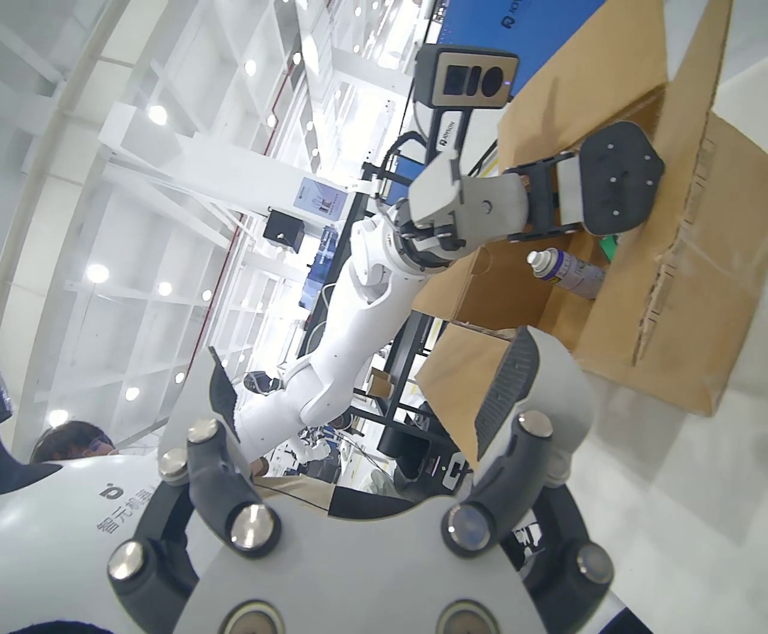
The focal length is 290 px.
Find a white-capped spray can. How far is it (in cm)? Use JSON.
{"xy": [563, 271], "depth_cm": 38.4}
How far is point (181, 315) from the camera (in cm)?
483.3
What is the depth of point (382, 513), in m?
0.938
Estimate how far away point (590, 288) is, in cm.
39.2
